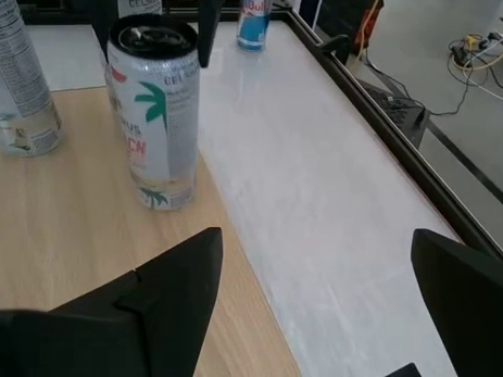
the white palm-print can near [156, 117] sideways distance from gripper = 0.11 metres left
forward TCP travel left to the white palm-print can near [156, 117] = 0.15 metres
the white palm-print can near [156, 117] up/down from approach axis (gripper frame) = 0.01 metres up
